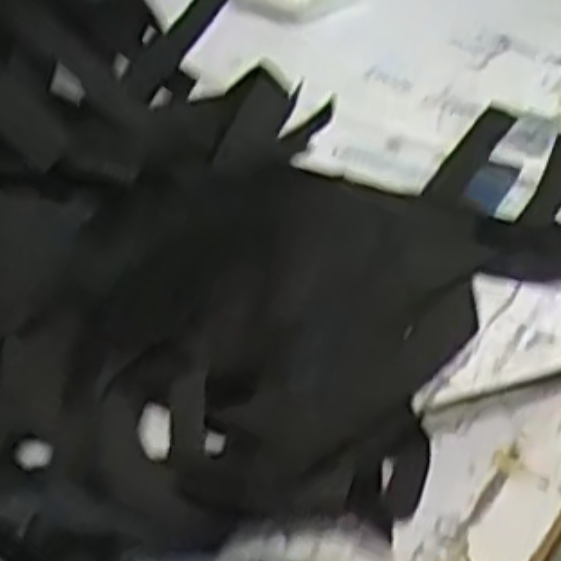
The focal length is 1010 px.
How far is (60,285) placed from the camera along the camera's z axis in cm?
50.4

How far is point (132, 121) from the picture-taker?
23.37 inches

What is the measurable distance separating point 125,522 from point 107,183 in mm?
208

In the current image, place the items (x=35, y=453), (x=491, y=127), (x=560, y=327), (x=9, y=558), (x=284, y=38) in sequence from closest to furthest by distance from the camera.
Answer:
(x=9, y=558)
(x=35, y=453)
(x=560, y=327)
(x=491, y=127)
(x=284, y=38)

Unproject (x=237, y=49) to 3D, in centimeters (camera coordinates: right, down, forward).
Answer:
(-3.6, -19.1, 83.8)

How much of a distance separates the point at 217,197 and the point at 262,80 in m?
0.109

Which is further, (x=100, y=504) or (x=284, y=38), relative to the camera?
(x=284, y=38)

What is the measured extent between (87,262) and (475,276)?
0.220 meters

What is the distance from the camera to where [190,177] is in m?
0.591

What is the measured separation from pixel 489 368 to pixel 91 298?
214 mm

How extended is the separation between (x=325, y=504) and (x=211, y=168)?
0.223 meters

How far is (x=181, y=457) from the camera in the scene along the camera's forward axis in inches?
18.56

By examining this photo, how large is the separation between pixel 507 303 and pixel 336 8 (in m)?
0.353

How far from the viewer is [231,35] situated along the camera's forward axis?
834mm

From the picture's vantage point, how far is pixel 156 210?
0.569 m

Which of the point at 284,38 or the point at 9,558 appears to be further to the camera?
the point at 284,38

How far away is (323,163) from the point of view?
679 mm

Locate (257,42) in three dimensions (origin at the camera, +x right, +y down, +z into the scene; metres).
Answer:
(-0.019, -0.194, 0.827)

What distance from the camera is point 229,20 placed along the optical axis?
2.729 feet

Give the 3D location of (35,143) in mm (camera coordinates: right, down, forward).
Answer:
(-135, -75, 555)

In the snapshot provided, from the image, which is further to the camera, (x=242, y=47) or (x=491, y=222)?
(x=242, y=47)

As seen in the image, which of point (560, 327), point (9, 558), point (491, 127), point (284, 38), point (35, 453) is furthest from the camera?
point (284, 38)

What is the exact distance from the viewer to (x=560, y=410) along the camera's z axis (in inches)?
20.51
